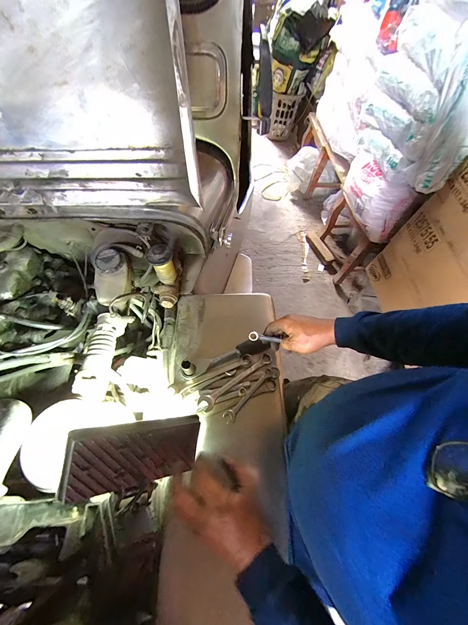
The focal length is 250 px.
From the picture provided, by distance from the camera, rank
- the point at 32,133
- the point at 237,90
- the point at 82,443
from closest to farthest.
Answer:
the point at 82,443, the point at 32,133, the point at 237,90

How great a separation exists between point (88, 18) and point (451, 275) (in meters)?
1.166

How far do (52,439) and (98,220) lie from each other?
0.484 meters

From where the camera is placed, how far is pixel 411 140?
0.997 m

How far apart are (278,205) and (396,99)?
3.290ft

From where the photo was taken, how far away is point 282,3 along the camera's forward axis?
185.1cm

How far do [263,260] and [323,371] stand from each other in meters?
0.826

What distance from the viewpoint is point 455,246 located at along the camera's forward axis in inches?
34.73

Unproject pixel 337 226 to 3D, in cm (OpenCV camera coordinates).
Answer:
(73.9, -60.8, 181.8)

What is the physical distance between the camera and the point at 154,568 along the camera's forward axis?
1.308ft

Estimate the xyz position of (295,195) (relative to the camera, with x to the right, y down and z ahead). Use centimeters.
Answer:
(50.7, -96.0, 210.2)

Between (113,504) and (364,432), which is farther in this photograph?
(113,504)

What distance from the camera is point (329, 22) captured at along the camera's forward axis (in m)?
1.827

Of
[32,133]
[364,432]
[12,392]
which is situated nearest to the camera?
[364,432]

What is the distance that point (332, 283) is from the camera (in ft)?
5.568

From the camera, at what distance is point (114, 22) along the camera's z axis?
1.444 ft

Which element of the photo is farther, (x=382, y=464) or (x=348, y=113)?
(x=348, y=113)

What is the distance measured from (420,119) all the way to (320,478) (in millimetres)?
1282

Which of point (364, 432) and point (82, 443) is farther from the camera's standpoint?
point (82, 443)

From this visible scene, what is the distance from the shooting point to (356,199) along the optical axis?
126.9cm

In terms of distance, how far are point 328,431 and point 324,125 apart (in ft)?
6.555

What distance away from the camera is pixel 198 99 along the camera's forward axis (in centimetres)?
92.4

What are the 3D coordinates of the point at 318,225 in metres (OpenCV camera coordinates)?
(0.648, -0.663, 1.957)
